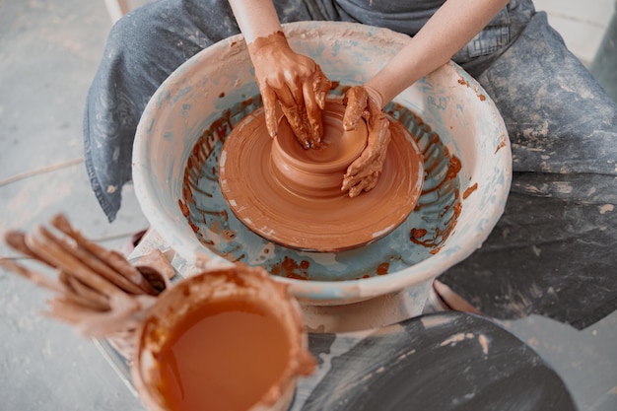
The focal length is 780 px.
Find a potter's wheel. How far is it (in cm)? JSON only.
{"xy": [315, 204], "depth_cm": 111.2}
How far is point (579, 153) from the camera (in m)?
1.192
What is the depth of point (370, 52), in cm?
122.5
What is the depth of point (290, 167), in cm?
109.0
